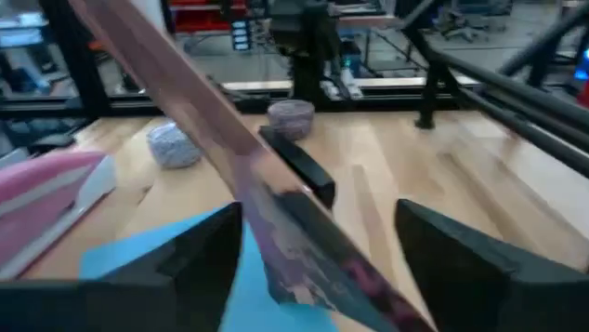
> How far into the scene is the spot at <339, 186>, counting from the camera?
It's about 0.319 m away.
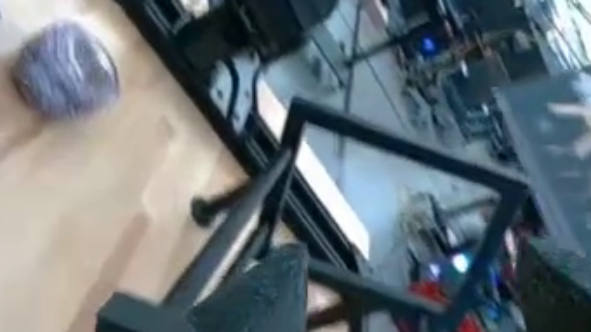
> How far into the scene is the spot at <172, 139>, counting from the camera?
It's about 0.521 m away.
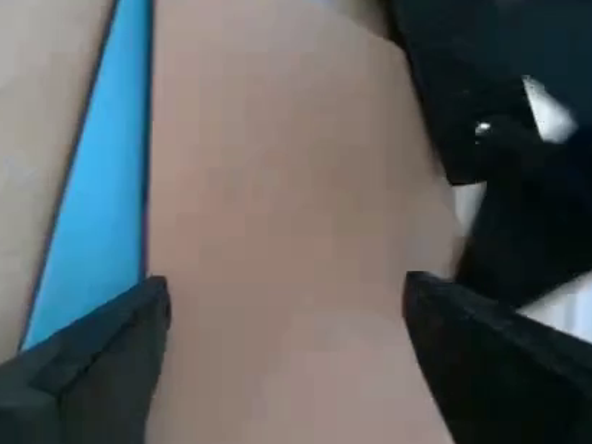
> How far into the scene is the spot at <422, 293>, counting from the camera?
It's about 0.099 m away.
